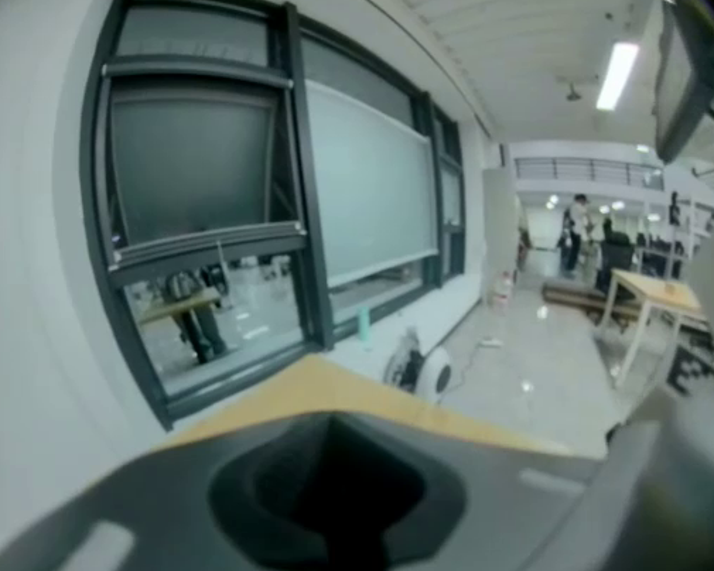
For this image, determine the depth of point <320, 297>. (in meters) -> Approximately 1.09 m.
Could you tell me how far apart point <453, 298> and point <385, 140> really are, in meters? -> About 1.47 m.
3.5 m — is point <407, 184> closer than that to the camera? -> yes
